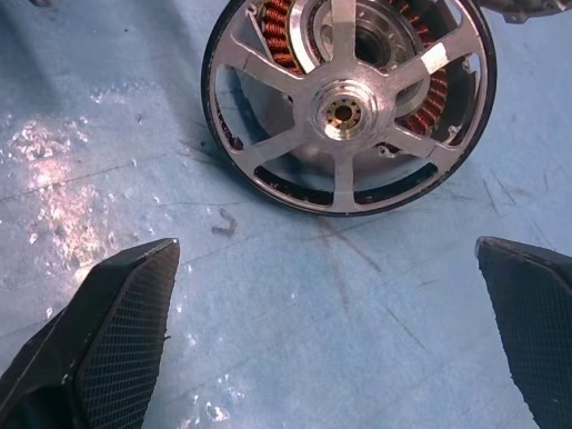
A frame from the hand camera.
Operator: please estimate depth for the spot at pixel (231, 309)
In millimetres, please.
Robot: 145 mm
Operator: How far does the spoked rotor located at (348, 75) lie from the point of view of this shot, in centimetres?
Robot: 12.3 cm
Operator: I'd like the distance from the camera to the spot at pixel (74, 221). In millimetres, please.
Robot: 133 mm
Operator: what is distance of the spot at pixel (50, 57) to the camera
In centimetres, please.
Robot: 14.4 cm
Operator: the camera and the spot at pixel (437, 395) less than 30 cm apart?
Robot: yes
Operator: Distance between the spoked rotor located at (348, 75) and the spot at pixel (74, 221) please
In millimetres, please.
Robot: 93 mm
